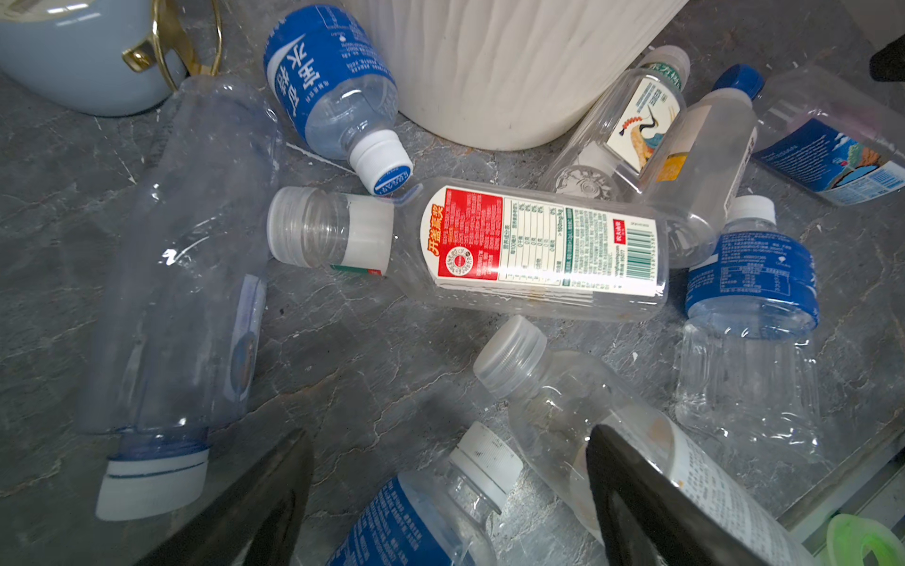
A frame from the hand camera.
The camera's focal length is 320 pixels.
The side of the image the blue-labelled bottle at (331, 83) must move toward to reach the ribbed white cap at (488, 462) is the right.
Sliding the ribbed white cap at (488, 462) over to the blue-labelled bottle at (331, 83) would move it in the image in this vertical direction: up.
